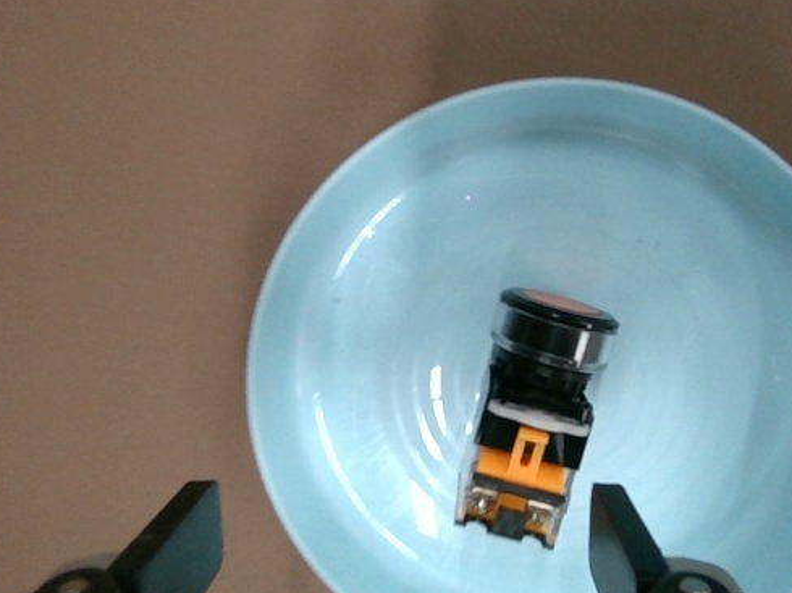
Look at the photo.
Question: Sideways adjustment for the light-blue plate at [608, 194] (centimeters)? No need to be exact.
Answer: right by 6

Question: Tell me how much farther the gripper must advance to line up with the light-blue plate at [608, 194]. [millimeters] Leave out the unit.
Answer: 27

